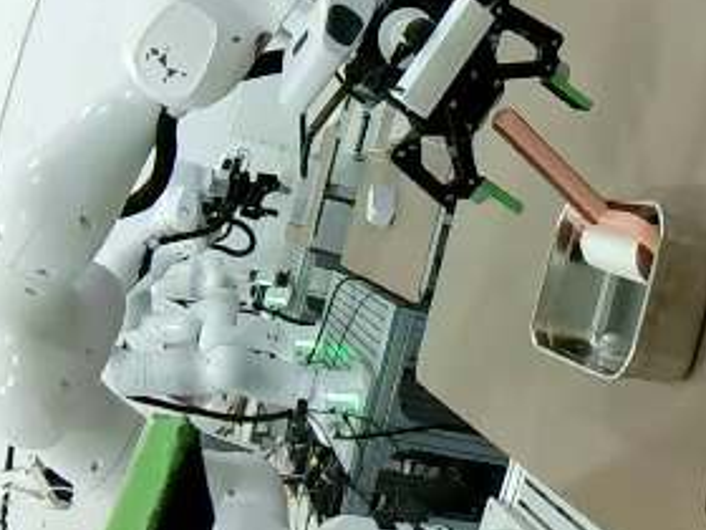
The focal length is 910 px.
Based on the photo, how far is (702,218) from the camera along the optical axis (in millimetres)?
627

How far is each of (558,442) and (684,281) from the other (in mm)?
248

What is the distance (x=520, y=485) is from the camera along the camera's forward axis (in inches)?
45.74

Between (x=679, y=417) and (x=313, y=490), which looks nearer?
(x=679, y=417)

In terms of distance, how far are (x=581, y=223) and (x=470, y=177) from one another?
0.376 ft

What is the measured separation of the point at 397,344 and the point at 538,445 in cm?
133.0

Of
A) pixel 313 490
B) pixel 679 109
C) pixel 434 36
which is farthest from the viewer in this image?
pixel 313 490

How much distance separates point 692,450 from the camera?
574 mm

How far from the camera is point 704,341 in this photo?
1.931ft

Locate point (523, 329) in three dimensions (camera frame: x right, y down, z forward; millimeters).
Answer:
(169, 65, 906)

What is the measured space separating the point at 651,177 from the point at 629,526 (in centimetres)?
28.2

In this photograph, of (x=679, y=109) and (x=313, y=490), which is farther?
(x=313, y=490)

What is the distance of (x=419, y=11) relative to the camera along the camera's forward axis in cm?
55.9

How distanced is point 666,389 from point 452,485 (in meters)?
1.998

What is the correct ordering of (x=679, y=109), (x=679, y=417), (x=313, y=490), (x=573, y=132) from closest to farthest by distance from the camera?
(x=679, y=417), (x=679, y=109), (x=573, y=132), (x=313, y=490)

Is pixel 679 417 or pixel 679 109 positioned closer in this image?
pixel 679 417

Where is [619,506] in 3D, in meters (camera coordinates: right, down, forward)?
(0.193, 0.181, 0.644)

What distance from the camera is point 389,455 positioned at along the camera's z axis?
2227 mm

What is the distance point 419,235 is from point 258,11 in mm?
1577

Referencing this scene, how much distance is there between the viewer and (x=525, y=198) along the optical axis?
0.994 m

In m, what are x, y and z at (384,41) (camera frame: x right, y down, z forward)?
(0.018, -0.139, 0.561)

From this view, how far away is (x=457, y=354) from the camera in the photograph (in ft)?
3.553

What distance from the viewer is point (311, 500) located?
2312 mm
